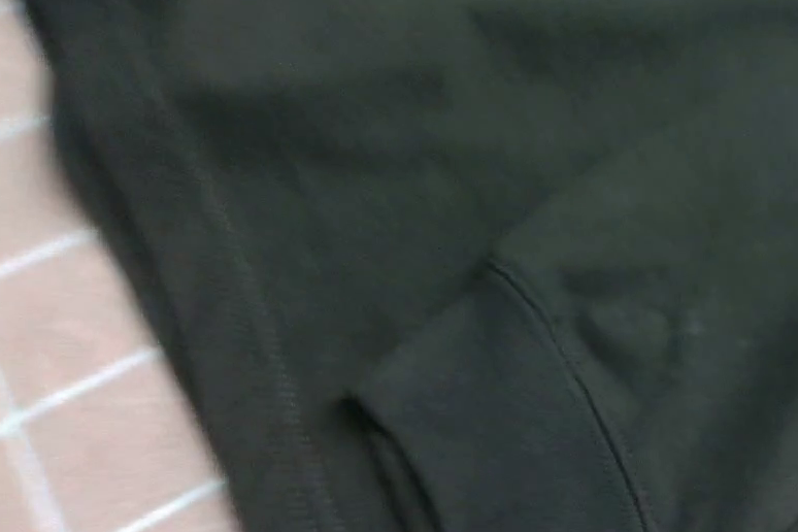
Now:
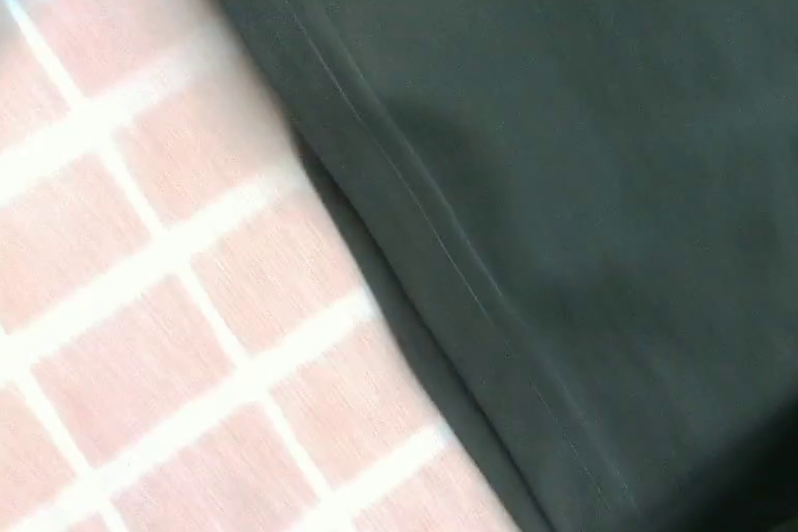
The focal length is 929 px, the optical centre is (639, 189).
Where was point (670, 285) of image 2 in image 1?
[332, 113]
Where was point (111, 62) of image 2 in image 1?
out of view
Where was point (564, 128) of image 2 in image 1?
out of view
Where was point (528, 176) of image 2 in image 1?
[213, 3]
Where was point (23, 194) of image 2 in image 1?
out of view
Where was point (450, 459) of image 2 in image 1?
[81, 238]
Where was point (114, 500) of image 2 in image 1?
out of view
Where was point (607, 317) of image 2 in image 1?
[266, 132]
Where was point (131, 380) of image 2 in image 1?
out of view
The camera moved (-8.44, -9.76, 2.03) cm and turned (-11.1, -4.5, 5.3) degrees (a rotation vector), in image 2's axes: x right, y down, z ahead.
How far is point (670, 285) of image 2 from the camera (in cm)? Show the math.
In image 1: (332, 113)
Lens distortion: small
With the camera's turn undone = (332, 113) rotated by (11.1, 4.5, -5.3) degrees = (389, -43)
Disparity in y = -43 - 285 = -328 px
Pixels from centre = -43 - 189 = -232 px
Depth = (focal length * move down - pixels from centre * move ahead) / disparity = (929 * (-9.76) - (-232) * 2.03) / (-328) = (-9067.04 - (-470.96)) / (-328) = -8596.08 / (-328) = 26.2 cm
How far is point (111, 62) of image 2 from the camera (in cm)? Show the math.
In image 1: out of view, so can't triangulate
Estimated depth ≈ 25.7 cm
